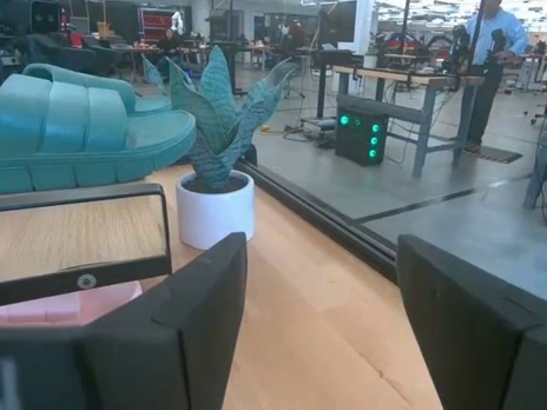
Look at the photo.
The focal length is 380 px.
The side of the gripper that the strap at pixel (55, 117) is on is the left.
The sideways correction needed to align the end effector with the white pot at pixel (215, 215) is ninety-five millimetres left.
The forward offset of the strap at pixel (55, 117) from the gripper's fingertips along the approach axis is one hundred forty-five millimetres.
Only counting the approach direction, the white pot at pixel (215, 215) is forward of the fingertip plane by three hundred sixteen millimetres.
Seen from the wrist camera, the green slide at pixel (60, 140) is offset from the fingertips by one hundred fifty-three millimetres left.
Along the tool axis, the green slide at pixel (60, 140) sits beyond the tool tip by one hundred forty millimetres.
